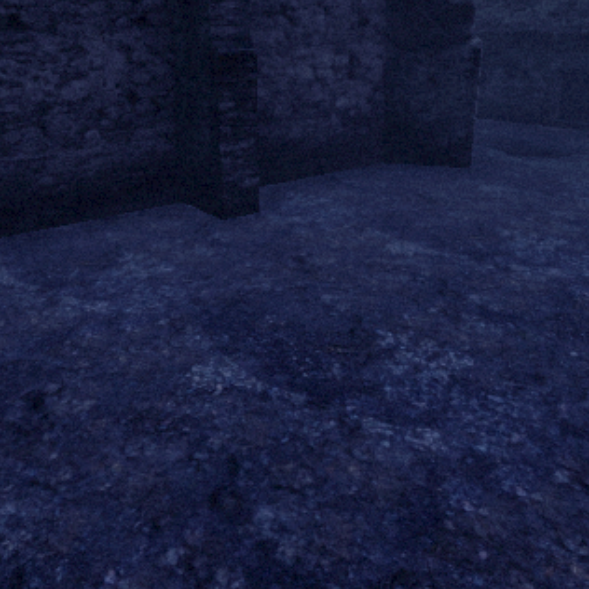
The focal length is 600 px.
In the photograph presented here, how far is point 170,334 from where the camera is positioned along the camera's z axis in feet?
17.3

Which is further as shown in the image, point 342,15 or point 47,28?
point 342,15

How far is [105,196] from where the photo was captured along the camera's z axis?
27.1ft

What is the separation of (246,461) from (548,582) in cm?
168

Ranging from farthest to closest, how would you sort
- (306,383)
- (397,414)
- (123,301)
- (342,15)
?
(342,15) → (123,301) → (306,383) → (397,414)

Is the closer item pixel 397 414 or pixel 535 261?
pixel 397 414

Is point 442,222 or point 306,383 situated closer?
point 306,383

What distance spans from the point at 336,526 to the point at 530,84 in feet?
49.1

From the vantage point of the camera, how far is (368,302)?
19.2 ft

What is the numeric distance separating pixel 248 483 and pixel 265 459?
0.73 ft

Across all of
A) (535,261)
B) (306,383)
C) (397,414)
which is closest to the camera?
(397,414)

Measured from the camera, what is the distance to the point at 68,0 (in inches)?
275

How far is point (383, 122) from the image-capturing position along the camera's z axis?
36.6 feet

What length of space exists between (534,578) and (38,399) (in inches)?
129

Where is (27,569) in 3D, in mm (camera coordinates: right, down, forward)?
(-1320, 1311, 3146)

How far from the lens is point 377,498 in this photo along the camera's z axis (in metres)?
3.59

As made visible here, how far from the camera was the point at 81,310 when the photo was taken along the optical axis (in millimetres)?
5690

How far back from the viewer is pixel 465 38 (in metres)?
10.1

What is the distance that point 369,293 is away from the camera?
6028 mm

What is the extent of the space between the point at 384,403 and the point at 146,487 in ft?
5.57

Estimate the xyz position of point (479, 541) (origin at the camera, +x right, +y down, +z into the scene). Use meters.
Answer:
(0.93, 1.21, 3.34)

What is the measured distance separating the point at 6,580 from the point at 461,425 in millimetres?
2754

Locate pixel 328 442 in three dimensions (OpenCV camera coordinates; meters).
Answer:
(0.21, 0.90, 4.01)
